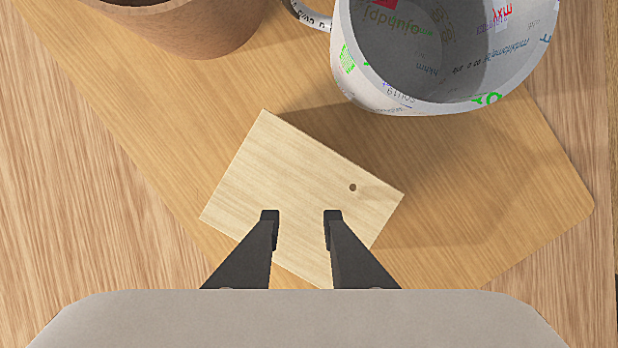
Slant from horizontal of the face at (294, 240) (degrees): 0
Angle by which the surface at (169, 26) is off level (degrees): 90
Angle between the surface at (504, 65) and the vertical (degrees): 1
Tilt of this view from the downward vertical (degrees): 7
